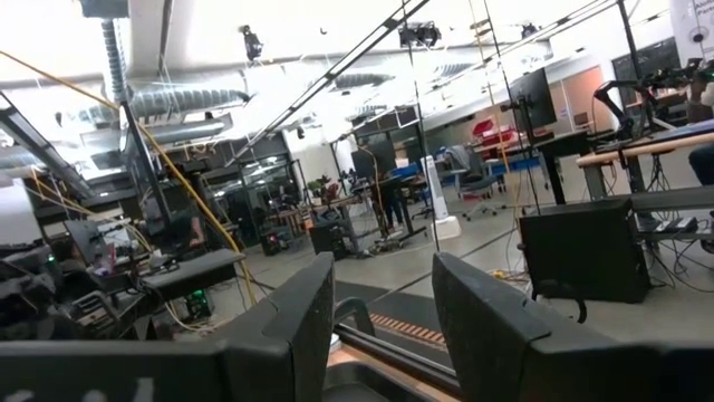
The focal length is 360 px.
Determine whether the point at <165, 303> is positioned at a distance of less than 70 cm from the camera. no
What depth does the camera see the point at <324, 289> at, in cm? 8.0 cm
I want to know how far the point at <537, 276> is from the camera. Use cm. 219.1 cm
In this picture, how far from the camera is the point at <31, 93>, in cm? 325.4 cm
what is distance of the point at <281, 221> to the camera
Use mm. 5359 mm
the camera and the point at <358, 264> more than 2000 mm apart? yes
